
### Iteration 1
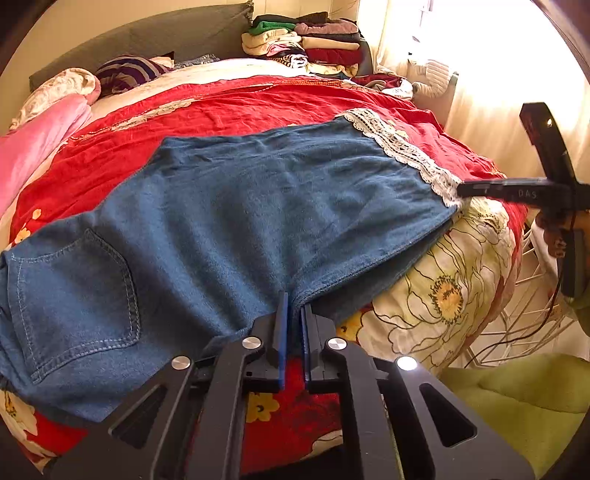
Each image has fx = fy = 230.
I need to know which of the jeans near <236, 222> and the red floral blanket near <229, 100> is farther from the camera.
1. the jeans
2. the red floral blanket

2.

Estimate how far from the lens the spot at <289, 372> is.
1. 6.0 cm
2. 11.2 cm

2.


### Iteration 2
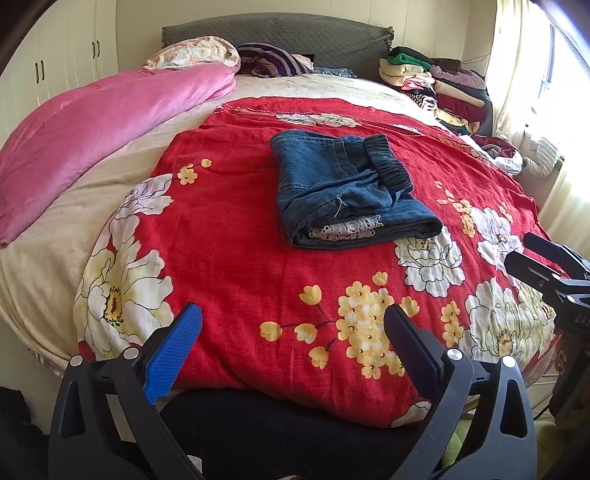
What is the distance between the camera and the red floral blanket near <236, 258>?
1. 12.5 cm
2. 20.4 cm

2.

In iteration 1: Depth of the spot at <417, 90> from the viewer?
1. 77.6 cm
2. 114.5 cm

2.

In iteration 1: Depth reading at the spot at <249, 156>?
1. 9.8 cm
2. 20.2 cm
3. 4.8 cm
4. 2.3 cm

2.

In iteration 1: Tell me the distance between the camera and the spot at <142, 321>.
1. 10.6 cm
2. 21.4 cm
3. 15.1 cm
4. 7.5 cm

1.

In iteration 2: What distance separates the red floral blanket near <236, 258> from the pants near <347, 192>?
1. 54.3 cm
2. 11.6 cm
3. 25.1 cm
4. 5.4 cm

2.

